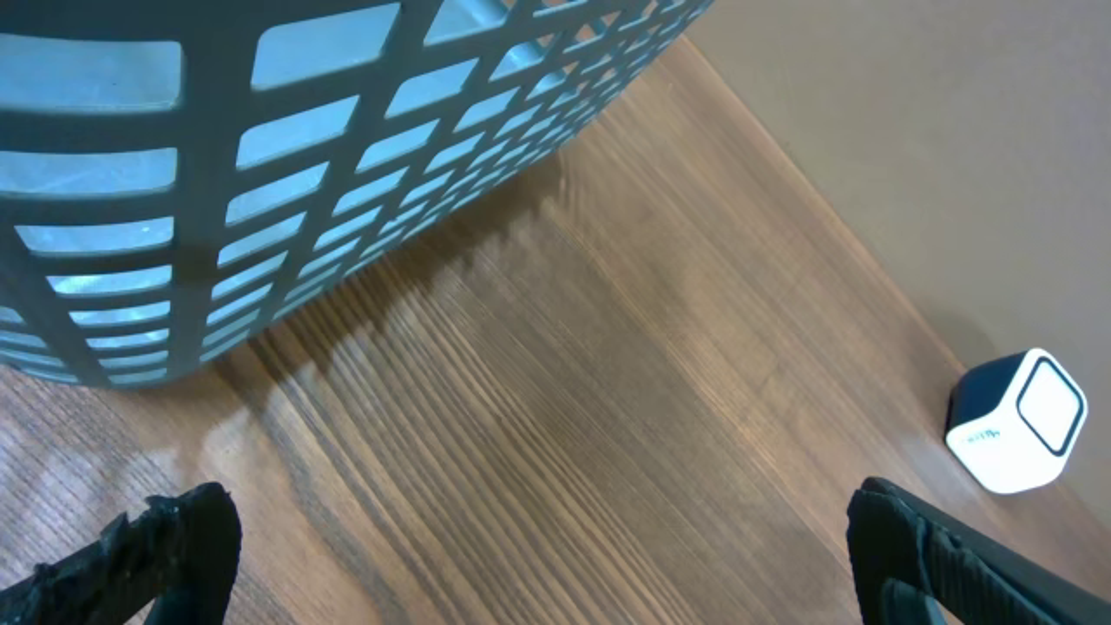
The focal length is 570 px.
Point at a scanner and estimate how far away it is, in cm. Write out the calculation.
Position in the image: (1018, 422)
Edges: (963, 467), (1068, 375)
Size in the image = √((1068 - 963)² + (467 - 375)²) = 140 px
True size ≈ 13.8 cm
Distance from the camera = focal length × true size / size in the image = 570 × 13.8 / 140 = 56.2 cm
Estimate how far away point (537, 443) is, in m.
0.325
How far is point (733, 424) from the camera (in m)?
0.416
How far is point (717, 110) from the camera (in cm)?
61.4
